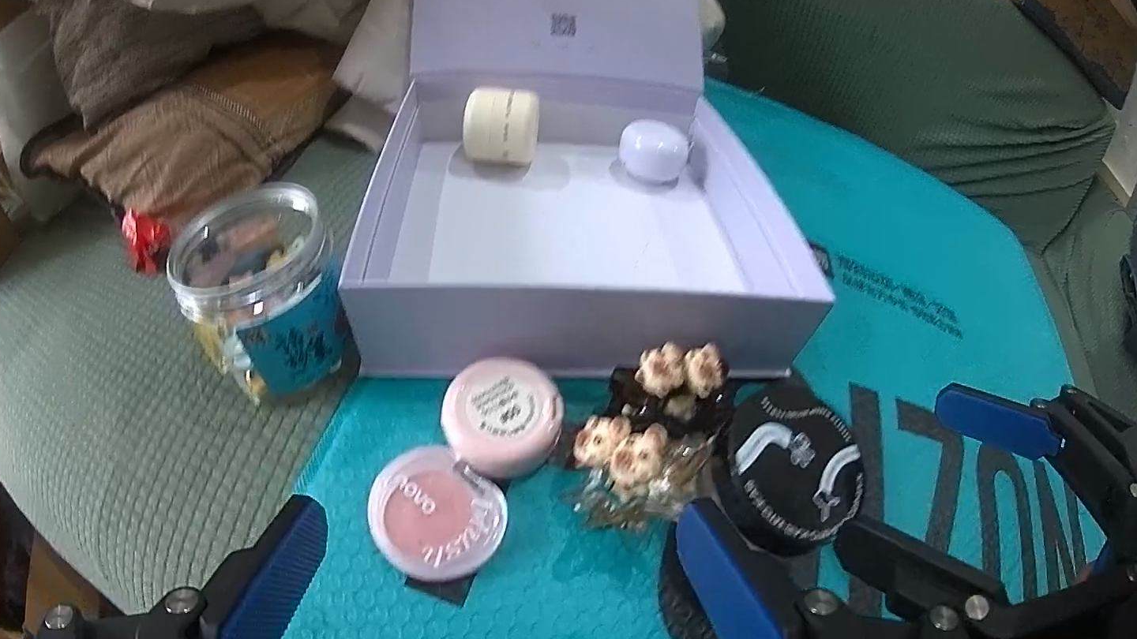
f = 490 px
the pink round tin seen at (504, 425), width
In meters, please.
0.049 meters
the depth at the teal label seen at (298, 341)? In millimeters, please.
191 millimeters
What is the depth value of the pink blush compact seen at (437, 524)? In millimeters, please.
175 millimeters
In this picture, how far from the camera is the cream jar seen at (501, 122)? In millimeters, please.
283 millimeters
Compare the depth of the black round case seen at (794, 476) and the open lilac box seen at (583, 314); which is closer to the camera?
the black round case
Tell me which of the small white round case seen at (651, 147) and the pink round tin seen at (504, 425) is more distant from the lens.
the small white round case
